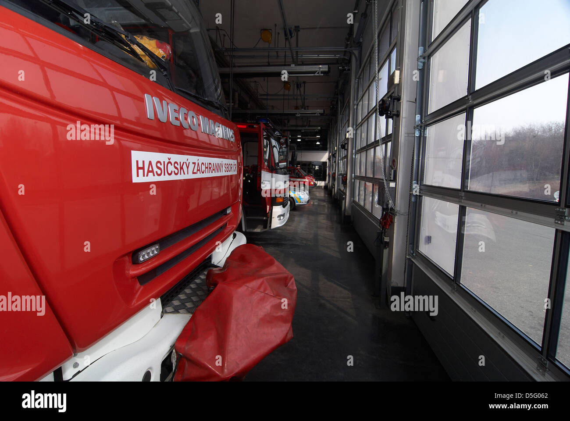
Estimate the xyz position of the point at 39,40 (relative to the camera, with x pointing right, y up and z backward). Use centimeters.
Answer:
(-67, 47, -79)

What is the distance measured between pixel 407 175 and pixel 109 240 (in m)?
3.04

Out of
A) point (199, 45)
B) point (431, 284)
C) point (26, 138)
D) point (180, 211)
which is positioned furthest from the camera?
point (431, 284)

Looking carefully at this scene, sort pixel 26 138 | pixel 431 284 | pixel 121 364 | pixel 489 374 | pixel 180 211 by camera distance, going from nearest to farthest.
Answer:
pixel 26 138
pixel 121 364
pixel 180 211
pixel 489 374
pixel 431 284

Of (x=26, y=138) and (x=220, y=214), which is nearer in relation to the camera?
(x=26, y=138)

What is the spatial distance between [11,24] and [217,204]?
1.38 meters

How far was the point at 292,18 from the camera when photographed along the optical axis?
7.23 metres

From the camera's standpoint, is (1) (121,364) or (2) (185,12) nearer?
(1) (121,364)

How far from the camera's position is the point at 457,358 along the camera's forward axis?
2.16 m

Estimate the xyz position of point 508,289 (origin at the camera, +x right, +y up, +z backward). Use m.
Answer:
(1.42, -0.50, -1.82)

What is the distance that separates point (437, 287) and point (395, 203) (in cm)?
112

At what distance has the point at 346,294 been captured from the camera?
3715mm

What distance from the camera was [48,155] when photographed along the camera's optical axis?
30.8 inches

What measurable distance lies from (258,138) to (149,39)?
405 cm

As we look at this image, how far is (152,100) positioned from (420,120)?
280 cm

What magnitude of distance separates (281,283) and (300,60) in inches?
394

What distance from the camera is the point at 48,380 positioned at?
3.02 ft

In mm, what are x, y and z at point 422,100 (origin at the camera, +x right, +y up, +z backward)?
(1476, 1184, -3080)

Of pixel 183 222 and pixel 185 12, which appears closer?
pixel 183 222

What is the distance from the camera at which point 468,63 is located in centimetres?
225

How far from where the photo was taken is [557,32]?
1438mm

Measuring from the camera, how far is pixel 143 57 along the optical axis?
1.45 metres

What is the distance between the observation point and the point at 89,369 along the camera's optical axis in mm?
1041
